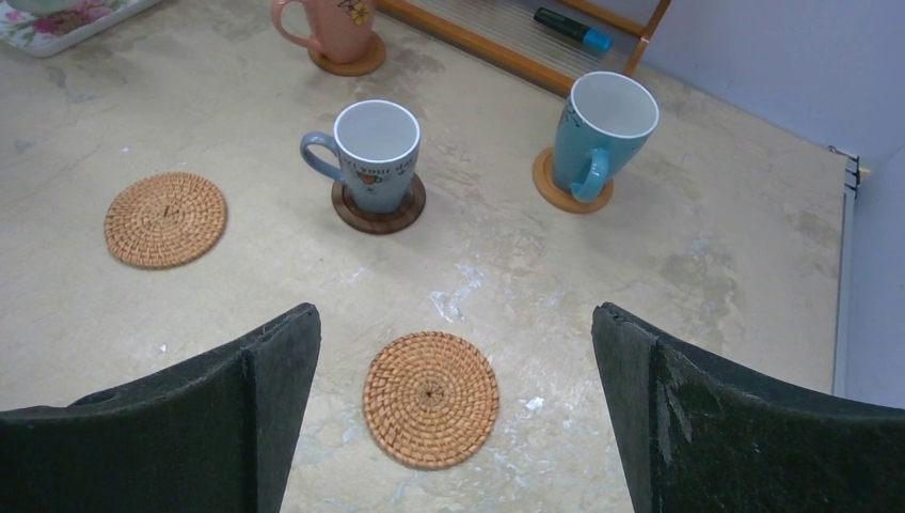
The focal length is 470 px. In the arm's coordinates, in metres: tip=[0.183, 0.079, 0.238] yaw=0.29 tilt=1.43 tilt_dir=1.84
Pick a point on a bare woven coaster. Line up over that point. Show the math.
Bare woven coaster: at (430, 399)
Where the gripper would land: (420, 438)
Gap right in the image ≈ 0.007 m
Gap up in the image ≈ 0.029 m
Image right, in the arm's axes = (cos(yaw), sin(yaw)) = (cos(0.29), sin(0.29)) = (0.958, 0.286)
Image up, in the arm's axes = (-sin(yaw), cos(yaw)) = (-0.286, 0.958)
Move = gap right × image right + gap up × image up = 0.007 × (0.958, 0.286) + 0.029 × (-0.286, 0.958) = (-0.002, 0.030) m
Goal = tip + move = (0.183, 0.079) + (-0.002, 0.030) = (0.181, 0.109) m
Distance to move = √((-0.002)² + 0.030²) = 0.030 m
Lined up to begin with (within 0.02 m)? 0.030 ≥ 0.02, so no
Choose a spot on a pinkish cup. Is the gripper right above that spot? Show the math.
Pinkish cup: at (324, 21)
Where the gripper would land: (420, 438)
Gap right in the image ≈ -0.118 m
Gap up in the image ≈ 0.390 m
Image right, in the arm's axes = (cos(yaw), sin(yaw)) = (cos(0.29), sin(0.29)) = (0.958, 0.286)
Image up, in the arm's axes = (-sin(yaw), cos(yaw)) = (-0.286, 0.958)
Move = gap right × image right + gap up × image up = -0.118 × (0.958, 0.286) + 0.390 × (-0.286, 0.958) = (-0.225, 0.340) m
Goal = tip + move = (0.183, 0.079) + (-0.225, 0.340) = (-0.042, 0.419) m
Distance to move = √((-0.225)² + 0.340²) = 0.408 m
Lined up (within 0.02 m)? 0.408 ≥ 0.02, so no
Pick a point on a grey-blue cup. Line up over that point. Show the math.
Grey-blue cup: at (375, 144)
Where the gripper would land: (420, 438)
Gap right in the image ≈ -0.052 m
Gap up in the image ≈ 0.228 m
Image right, in the arm's axes = (cos(yaw), sin(yaw)) = (cos(0.29), sin(0.29)) = (0.958, 0.286)
Image up, in the arm's axes = (-sin(yaw), cos(yaw)) = (-0.286, 0.958)
Move = gap right × image right + gap up × image up = -0.052 × (0.958, 0.286) + 0.228 × (-0.286, 0.958) = (-0.115, 0.204) m
Goal = tip + move = (0.183, 0.079) + (-0.115, 0.204) = (0.068, 0.283) m
Distance to move = √((-0.115)² + 0.204²) = 0.234 m
Lined up to begin with (within 0.02 m)? 0.234 ≥ 0.02, so no
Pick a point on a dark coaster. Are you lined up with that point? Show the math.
Dark coaster: at (379, 224)
Where the gripper would land: (420, 438)
Gap right in the image ≈ -0.047 m
Gap up in the image ≈ 0.186 m
Image right, in the arm's axes = (cos(yaw), sin(yaw)) = (cos(0.29), sin(0.29)) = (0.958, 0.286)
Image up, in the arm's axes = (-sin(yaw), cos(yaw)) = (-0.286, 0.958)
Move = gap right × image right + gap up × image up = -0.047 × (0.958, 0.286) + 0.186 × (-0.286, 0.958) = (-0.098, 0.165) m
Goal = tip + move = (0.183, 0.079) + (-0.098, 0.165) = (0.085, 0.244) m
Distance to move = √((-0.098)² + 0.165²) = 0.192 m
Lined up (within 0.02 m)? 0.192 ≥ 0.02, so no
